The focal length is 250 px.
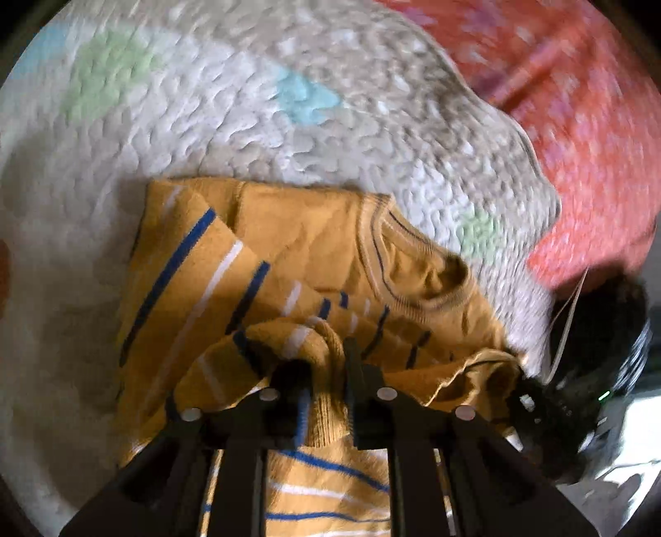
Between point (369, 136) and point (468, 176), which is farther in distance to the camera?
point (468, 176)

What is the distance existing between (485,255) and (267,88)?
0.963 feet

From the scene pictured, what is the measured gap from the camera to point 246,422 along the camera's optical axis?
6.4cm

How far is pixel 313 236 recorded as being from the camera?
5.94 inches

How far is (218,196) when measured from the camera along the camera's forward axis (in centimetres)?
12.4

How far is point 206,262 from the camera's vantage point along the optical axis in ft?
0.345

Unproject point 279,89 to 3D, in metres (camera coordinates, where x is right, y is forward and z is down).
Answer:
(-0.034, 0.140, -0.132)

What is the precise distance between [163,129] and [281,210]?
0.101m

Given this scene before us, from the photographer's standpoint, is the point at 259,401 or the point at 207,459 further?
the point at 259,401

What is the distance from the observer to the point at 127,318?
9.7 centimetres

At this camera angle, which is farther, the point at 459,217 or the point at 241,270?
the point at 459,217

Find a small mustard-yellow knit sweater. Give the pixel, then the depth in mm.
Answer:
(314, 256), 152 mm

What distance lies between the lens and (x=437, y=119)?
177mm

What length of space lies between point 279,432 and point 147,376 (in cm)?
7.4

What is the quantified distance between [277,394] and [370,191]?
15.9 cm

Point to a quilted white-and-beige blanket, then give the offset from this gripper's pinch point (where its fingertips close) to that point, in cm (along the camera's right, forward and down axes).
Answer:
(231,124), offset (-6.2, 0.5, -13.4)

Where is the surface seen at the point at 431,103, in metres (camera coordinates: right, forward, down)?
(0.088, 0.164, -0.147)

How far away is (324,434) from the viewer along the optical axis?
9.4 centimetres

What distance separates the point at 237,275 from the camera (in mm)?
113
